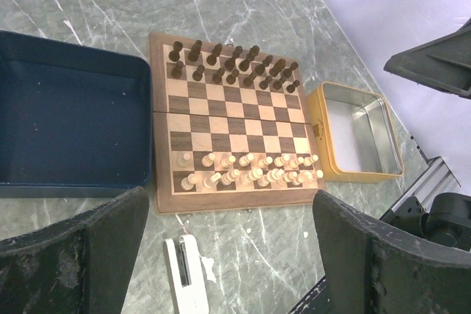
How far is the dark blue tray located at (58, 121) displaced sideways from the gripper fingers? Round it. Left: 9 inches
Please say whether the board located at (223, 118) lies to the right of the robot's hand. No
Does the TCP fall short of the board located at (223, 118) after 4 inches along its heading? Yes
